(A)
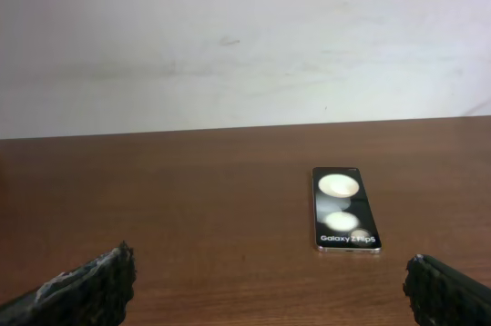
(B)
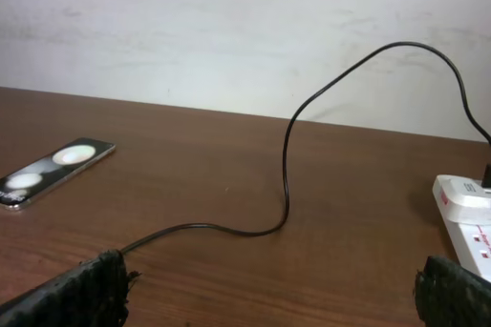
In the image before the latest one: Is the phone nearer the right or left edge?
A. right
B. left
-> A. right
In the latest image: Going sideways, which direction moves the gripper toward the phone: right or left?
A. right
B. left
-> B. left
